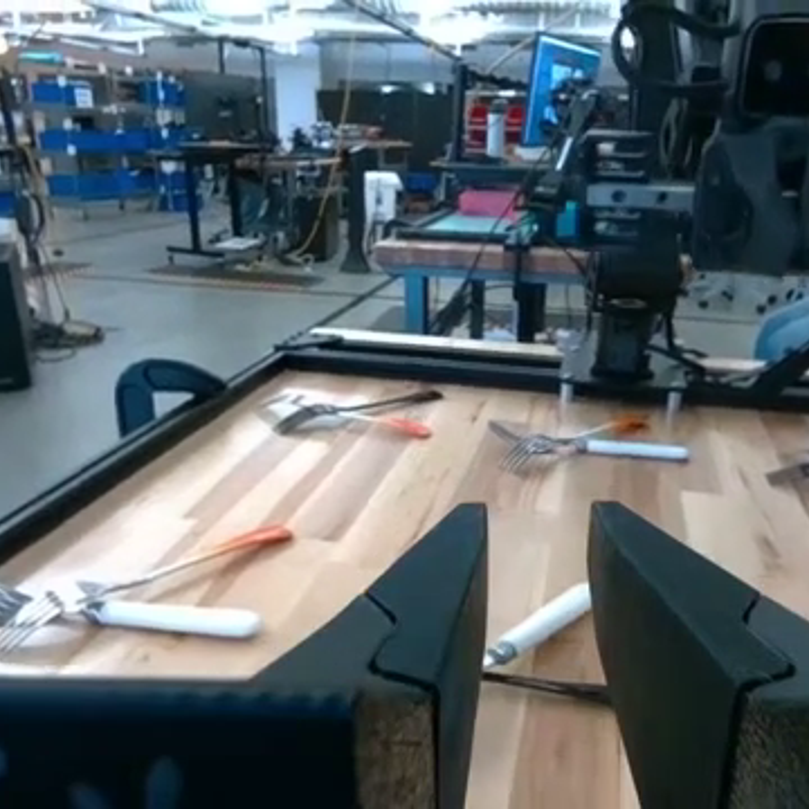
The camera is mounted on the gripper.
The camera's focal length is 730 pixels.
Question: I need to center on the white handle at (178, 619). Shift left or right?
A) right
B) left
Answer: B

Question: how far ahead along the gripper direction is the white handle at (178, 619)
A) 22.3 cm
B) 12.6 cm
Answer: A

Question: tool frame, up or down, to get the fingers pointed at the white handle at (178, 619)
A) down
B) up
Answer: A

